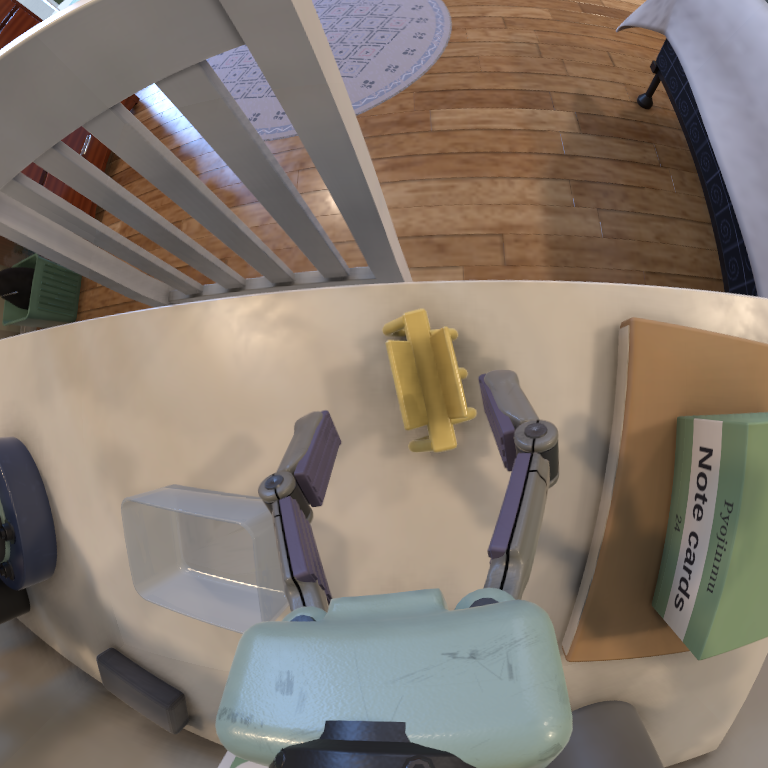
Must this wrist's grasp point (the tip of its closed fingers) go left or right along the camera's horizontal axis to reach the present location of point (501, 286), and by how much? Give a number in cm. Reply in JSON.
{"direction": "right", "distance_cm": 5.6}

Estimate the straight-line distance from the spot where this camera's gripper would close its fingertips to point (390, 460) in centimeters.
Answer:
8.3

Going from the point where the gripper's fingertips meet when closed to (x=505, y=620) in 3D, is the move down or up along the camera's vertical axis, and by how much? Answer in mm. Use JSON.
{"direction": "down", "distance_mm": 19}

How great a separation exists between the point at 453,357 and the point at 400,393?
0.089 feet

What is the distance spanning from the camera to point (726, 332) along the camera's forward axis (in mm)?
169

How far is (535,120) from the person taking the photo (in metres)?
0.947

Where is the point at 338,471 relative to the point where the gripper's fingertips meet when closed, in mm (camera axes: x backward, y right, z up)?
(-84, -33, -34)

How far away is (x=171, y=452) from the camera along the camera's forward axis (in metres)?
0.236

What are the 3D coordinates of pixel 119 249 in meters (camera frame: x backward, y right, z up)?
(-0.359, -0.311, 0.158)

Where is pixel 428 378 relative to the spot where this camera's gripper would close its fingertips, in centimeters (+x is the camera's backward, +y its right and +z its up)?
(-4.8, 1.3, 1.8)

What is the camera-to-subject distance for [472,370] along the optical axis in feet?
0.657

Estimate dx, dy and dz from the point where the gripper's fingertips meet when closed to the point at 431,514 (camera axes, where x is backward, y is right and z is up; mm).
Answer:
(-73, 19, -56)

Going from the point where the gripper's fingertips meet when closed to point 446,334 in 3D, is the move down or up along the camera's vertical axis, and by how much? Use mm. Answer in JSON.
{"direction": "up", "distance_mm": 36}

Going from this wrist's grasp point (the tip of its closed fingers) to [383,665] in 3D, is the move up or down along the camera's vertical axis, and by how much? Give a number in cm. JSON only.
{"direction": "down", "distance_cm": 2.5}

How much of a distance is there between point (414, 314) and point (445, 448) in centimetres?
6.4

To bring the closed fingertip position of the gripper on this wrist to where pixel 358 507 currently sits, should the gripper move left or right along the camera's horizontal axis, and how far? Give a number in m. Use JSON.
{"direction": "left", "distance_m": 0.022}

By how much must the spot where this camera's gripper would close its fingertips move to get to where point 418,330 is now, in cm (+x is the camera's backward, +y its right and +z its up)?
(-5.0, 0.9, 4.0)

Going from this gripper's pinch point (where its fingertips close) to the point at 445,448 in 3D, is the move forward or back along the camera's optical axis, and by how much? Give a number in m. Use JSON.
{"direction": "forward", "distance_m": 0.046}

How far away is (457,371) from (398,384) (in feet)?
0.084

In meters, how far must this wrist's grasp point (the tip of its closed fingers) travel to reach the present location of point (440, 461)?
0.081
